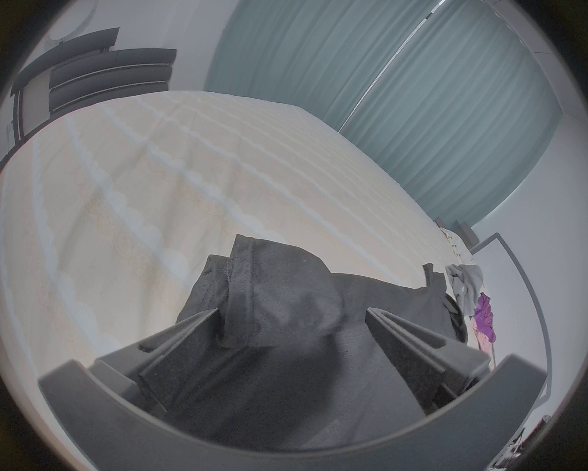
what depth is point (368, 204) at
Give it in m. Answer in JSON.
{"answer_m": 0.348}
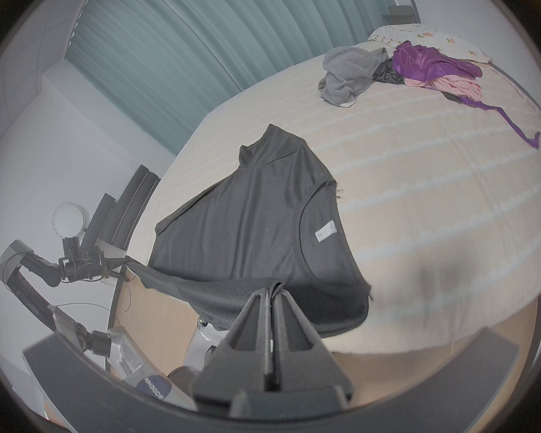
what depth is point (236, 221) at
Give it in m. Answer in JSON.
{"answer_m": 0.319}
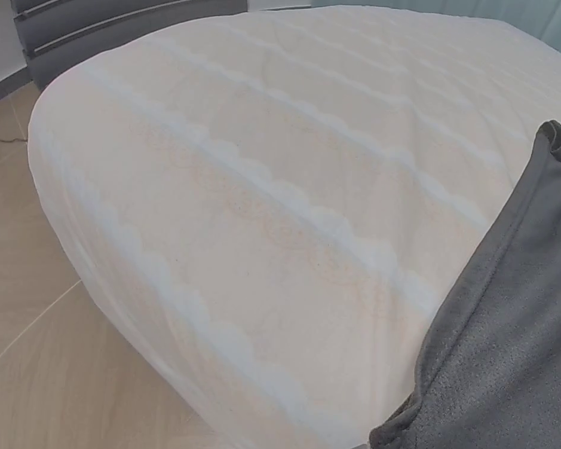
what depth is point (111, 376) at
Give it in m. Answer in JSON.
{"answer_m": 0.519}
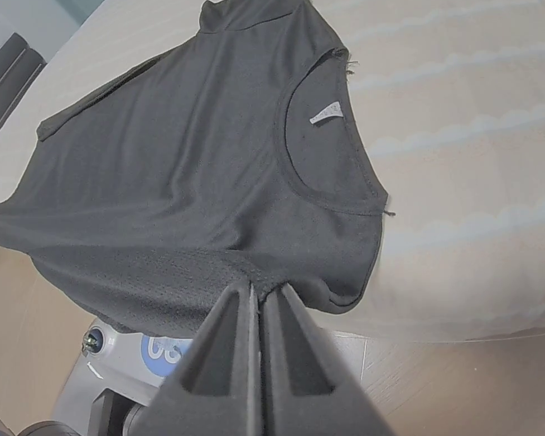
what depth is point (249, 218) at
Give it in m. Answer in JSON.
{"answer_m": 0.243}
